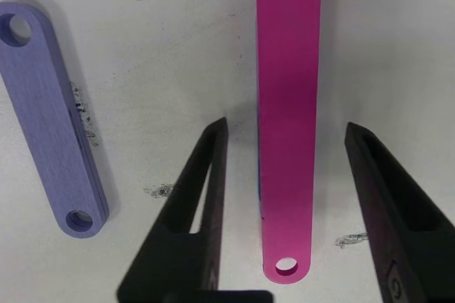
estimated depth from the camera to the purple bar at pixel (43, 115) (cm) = 11.4
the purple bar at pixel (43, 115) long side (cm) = 8.6
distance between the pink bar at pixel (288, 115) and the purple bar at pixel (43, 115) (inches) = 3.4
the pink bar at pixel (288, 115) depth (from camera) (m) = 0.112
